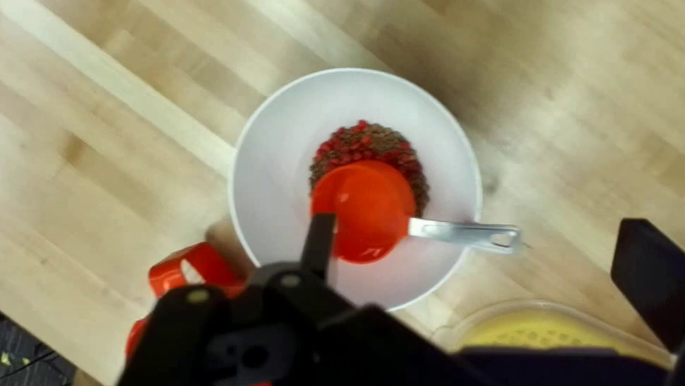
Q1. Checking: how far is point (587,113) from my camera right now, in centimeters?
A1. Looks like 37.8 cm.

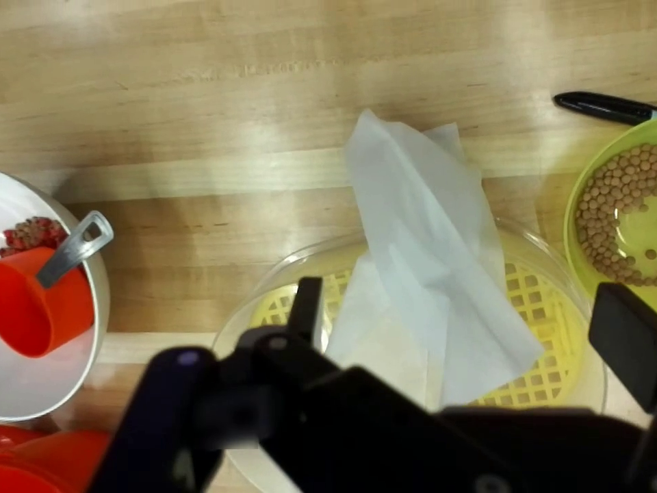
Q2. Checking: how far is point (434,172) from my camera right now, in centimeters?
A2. Looks like 27.1 cm.

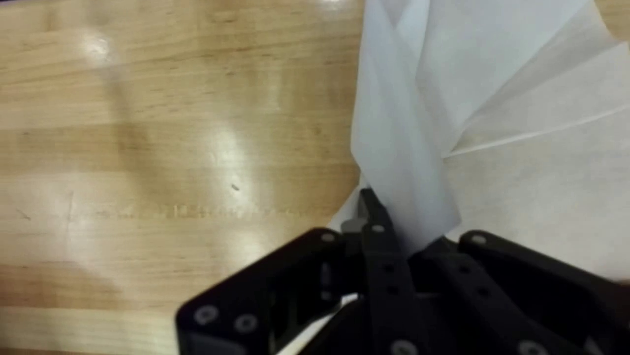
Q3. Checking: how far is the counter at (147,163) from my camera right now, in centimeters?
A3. Looks like 19.5 cm.

